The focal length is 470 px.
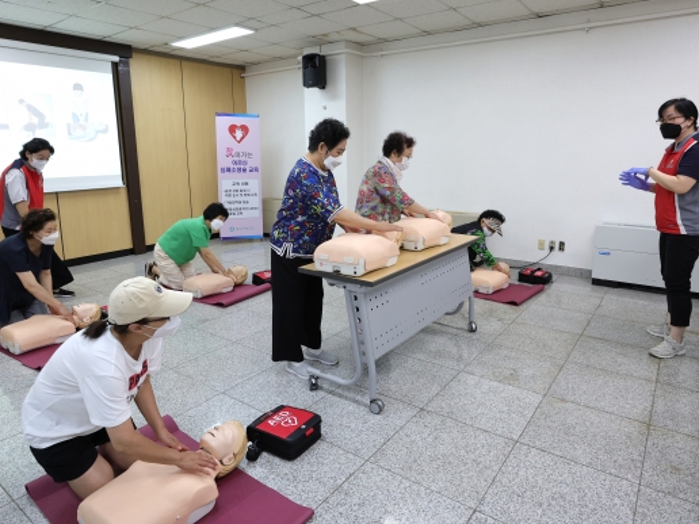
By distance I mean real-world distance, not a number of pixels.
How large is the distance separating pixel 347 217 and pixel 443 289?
1.04 meters

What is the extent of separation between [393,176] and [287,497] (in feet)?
6.76

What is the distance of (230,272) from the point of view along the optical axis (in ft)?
15.4

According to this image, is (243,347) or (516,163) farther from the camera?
(516,163)

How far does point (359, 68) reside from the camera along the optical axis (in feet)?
20.2

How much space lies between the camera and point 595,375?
2877 mm

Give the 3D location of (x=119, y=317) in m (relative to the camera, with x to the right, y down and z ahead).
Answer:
(-0.71, 0.17, 1.47)

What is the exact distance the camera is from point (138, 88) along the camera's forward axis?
6103mm

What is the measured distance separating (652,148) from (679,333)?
86.7 inches

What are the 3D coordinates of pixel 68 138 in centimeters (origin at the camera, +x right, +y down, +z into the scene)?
(-325, -142, 549)

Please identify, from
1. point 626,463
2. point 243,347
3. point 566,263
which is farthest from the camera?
point 566,263

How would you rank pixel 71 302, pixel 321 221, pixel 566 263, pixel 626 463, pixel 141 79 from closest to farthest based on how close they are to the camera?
1. pixel 626 463
2. pixel 321 221
3. pixel 71 302
4. pixel 566 263
5. pixel 141 79

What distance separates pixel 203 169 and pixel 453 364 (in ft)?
17.5

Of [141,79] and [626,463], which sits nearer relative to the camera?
[626,463]

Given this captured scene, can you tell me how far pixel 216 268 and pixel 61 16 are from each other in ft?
9.51

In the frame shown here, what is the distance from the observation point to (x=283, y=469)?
2.06 m

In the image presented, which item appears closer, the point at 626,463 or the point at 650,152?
the point at 626,463

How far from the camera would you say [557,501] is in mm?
1838

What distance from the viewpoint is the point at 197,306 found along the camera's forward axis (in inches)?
167

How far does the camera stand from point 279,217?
2.69m

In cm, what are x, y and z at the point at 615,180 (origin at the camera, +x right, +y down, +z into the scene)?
(266, -81, 468)

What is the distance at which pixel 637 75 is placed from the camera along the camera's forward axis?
4.42m

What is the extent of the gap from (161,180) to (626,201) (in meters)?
5.69
